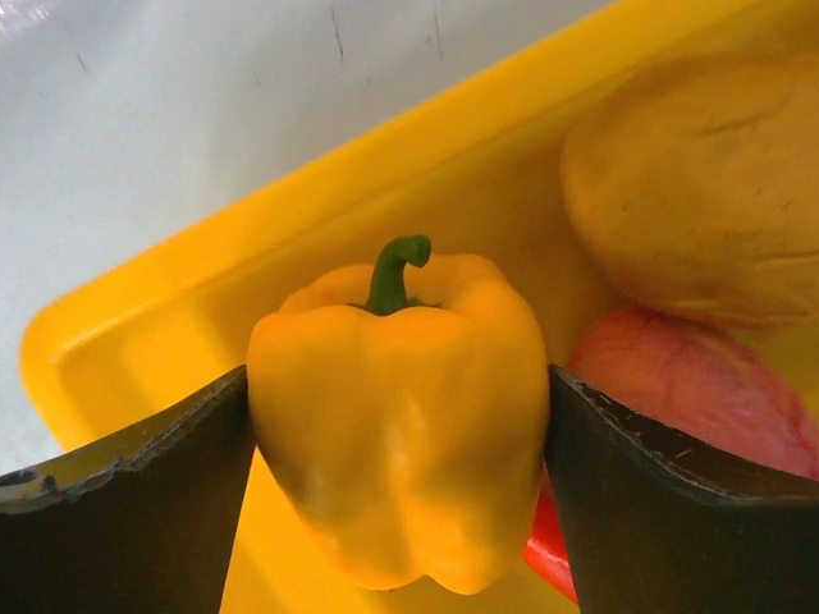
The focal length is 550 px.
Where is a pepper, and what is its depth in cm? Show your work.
Pixel: (402, 409)
Opposite edges: (254, 424), (545, 424)
Size in pixels = 545 - 254 = 291 px
Real size ~ 6.4 cm
Depth = focal length * real size / size in pixels = 550 * 6.4 / 291 = 12.1 cm
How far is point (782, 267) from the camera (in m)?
0.109
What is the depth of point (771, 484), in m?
0.068
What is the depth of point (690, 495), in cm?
7.0
